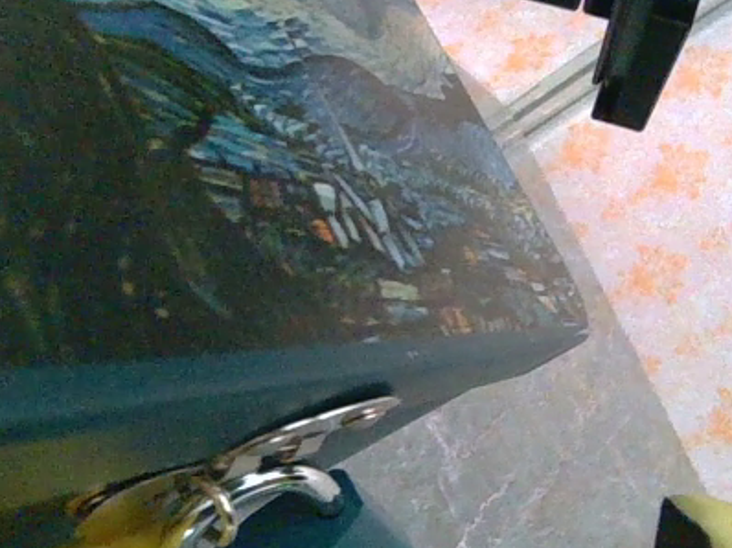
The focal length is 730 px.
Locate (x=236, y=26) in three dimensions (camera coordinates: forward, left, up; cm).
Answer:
(8.6, 1.5, 2.9)

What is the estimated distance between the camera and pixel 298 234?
0.075 m

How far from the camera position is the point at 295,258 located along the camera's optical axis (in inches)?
2.84

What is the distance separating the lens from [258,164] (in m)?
0.075

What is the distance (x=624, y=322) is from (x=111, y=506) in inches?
24.45

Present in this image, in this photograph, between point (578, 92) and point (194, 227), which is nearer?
point (194, 227)

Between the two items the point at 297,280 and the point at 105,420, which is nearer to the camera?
the point at 105,420

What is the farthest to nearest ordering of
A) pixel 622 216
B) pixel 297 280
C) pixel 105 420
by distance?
1. pixel 622 216
2. pixel 297 280
3. pixel 105 420

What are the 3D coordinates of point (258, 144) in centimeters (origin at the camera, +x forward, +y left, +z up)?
(7.7, 1.1, 1.4)

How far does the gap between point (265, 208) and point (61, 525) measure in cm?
3.6

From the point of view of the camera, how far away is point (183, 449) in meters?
0.063

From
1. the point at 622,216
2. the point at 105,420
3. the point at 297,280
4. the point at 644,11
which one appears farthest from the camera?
the point at 622,216

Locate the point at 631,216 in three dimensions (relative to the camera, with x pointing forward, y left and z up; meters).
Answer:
(0.649, -0.245, 0.053)

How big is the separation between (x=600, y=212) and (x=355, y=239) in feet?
2.056

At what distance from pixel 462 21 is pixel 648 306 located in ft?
0.966

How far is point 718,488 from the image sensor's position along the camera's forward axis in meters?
0.569

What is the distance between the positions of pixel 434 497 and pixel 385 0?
13.7cm

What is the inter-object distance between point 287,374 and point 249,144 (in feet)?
0.084

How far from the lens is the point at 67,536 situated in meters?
0.076

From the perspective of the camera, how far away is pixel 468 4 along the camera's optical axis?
57.2 cm

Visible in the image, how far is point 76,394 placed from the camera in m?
0.046

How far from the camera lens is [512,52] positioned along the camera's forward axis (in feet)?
2.104

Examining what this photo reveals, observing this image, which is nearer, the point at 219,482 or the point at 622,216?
the point at 219,482
